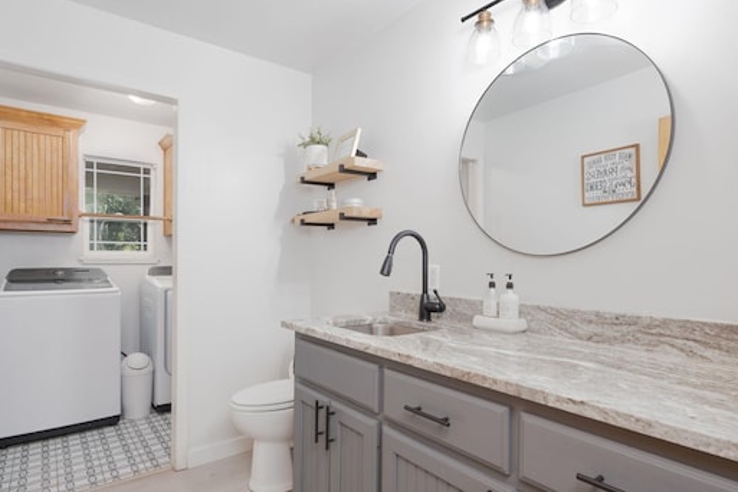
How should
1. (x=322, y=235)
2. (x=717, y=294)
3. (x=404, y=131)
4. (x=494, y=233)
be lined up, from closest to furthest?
(x=717, y=294), (x=494, y=233), (x=404, y=131), (x=322, y=235)

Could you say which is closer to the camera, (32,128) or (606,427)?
(606,427)

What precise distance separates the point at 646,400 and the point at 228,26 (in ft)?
8.39

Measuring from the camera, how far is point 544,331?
160 cm

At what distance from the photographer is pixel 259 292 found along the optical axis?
275 cm

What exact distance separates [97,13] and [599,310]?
8.97ft

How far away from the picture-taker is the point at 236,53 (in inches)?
106

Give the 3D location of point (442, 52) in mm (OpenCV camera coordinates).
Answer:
(342, -912, 2065)

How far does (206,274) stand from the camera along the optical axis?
8.33 ft

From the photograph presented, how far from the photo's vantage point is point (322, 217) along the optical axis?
2517 mm

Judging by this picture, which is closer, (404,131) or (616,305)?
(616,305)

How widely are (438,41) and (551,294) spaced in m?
1.30

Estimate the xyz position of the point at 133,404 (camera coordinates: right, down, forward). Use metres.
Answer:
(-1.74, 1.17, 3.06)

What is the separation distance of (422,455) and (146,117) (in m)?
3.81

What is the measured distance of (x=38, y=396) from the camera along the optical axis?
8.66ft

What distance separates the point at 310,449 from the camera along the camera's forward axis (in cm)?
171

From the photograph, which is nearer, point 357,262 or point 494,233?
point 494,233

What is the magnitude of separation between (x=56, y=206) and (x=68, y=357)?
50.6 inches

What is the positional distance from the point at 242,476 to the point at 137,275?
237 centimetres

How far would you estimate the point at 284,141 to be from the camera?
2877mm

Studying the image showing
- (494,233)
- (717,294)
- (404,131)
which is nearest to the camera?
(717,294)

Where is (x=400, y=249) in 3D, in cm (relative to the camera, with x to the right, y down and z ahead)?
(16, 2, 227)

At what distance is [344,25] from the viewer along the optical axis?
95.0 inches
